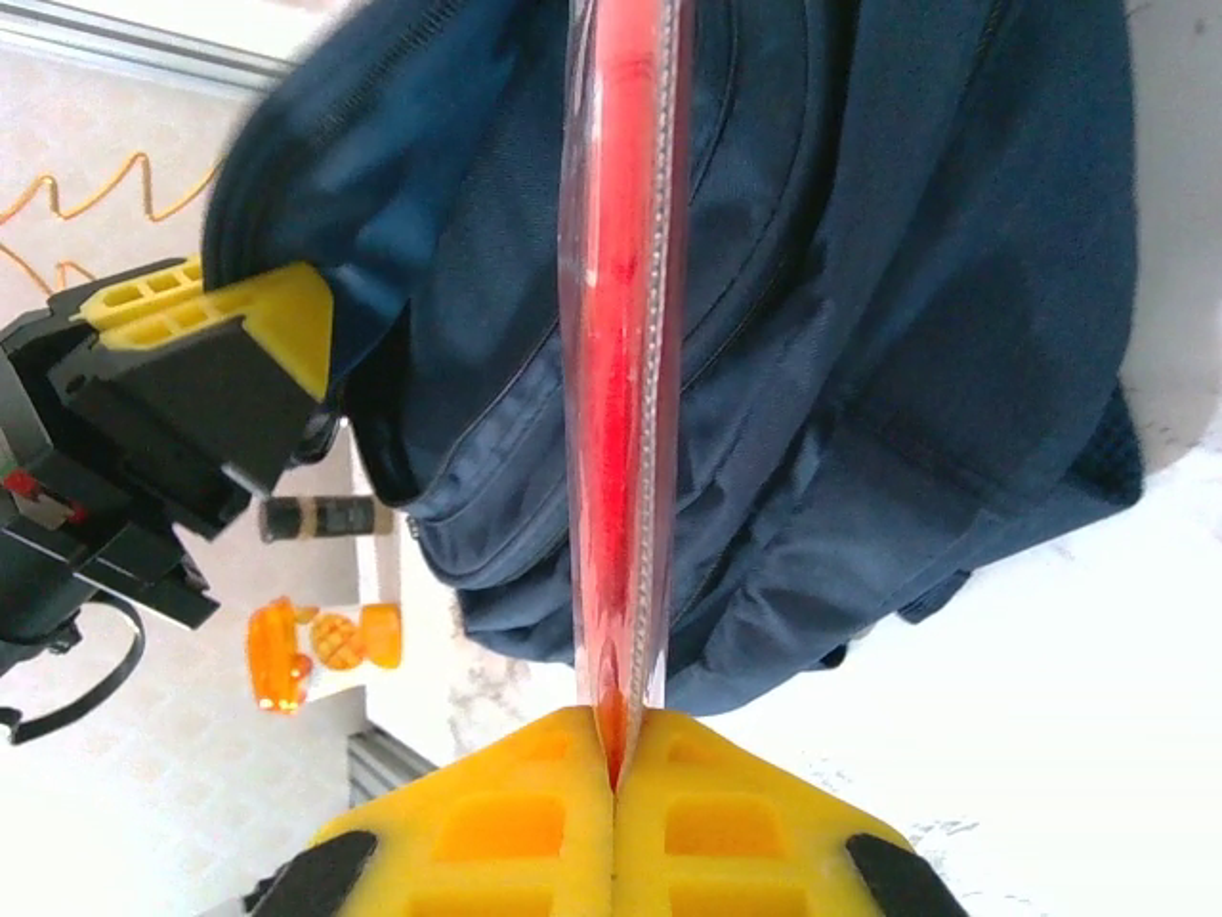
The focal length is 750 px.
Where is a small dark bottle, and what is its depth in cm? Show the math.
Position in the image: (325, 516)
Edges: (258, 520), (394, 515)
Size in pixels = sqrt((394 - 258)^2 + (520 - 515)^2) = 136 px
Physical size: about 11.1 cm
Distance from the camera = focal length * physical size / size in pixels = 750 * 11.1 / 136 = 61.2 cm
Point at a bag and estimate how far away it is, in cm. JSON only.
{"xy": [898, 287], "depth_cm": 17.2}
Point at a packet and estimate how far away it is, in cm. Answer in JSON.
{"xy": [615, 383], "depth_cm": 7.6}
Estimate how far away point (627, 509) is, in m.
0.08
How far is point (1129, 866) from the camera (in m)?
0.19
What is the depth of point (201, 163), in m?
0.79
